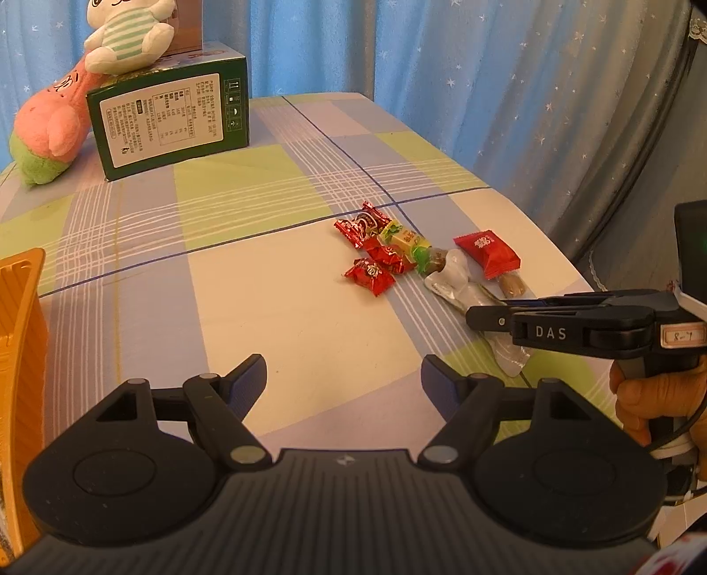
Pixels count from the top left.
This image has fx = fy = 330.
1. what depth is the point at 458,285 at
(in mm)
266 millimetres
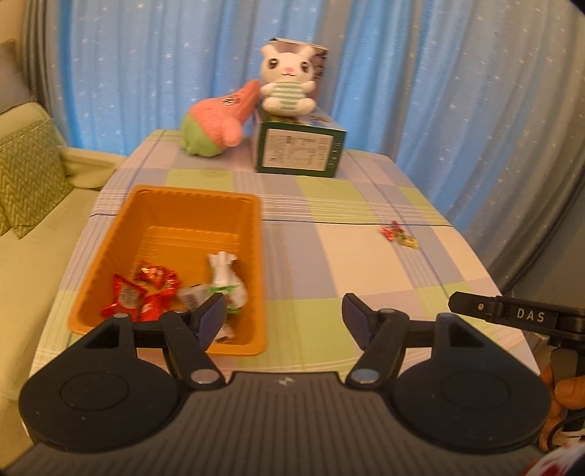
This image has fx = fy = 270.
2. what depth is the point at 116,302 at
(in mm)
272 millimetres
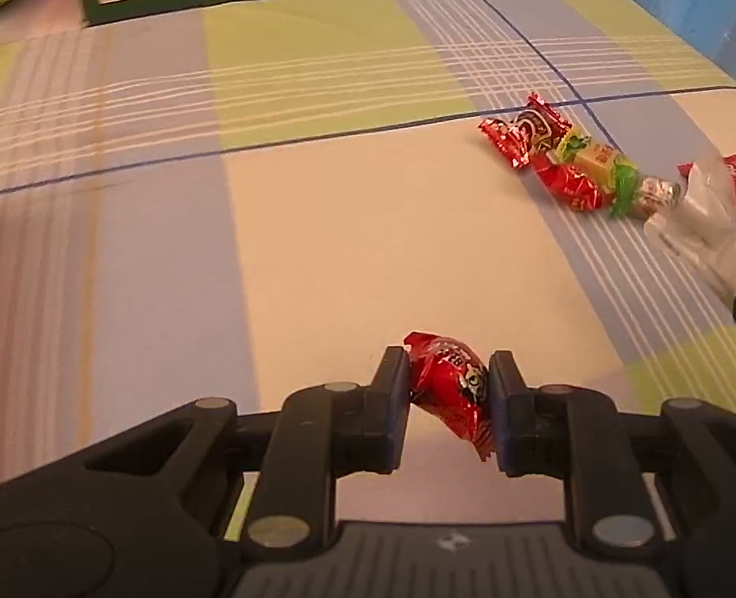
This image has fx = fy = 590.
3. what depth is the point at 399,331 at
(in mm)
241 millimetres
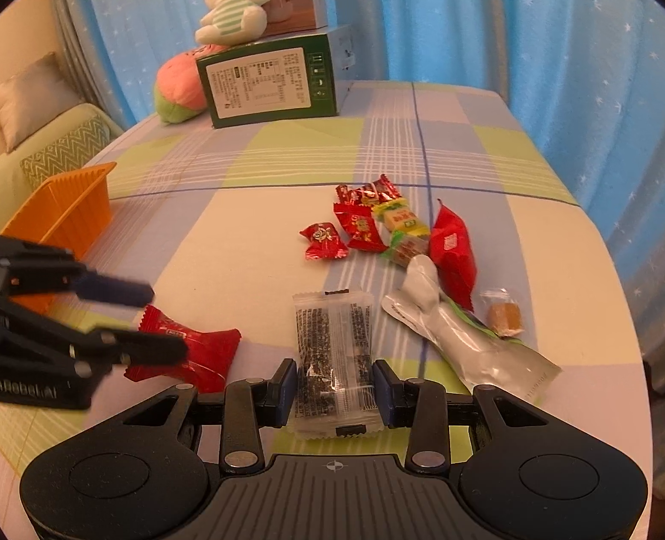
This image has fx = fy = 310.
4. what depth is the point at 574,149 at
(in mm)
523 millimetres
